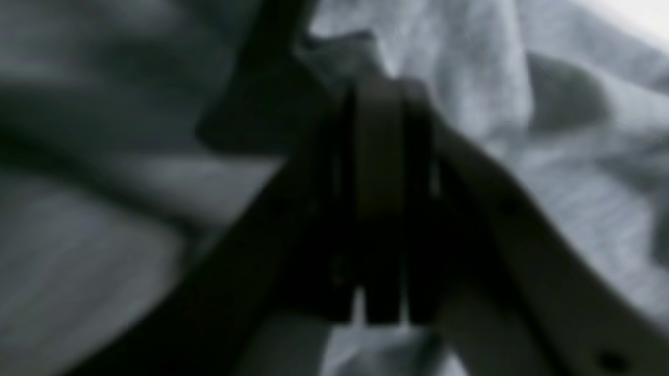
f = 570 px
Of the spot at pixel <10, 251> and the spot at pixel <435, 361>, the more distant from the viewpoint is the spot at pixel <435, 361>.
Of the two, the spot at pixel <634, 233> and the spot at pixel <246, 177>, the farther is the spot at pixel <634, 233>.
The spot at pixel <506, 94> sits 18.5 cm from the camera.
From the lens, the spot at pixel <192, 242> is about 18.0 cm away.
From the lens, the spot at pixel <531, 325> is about 6.2 cm away.
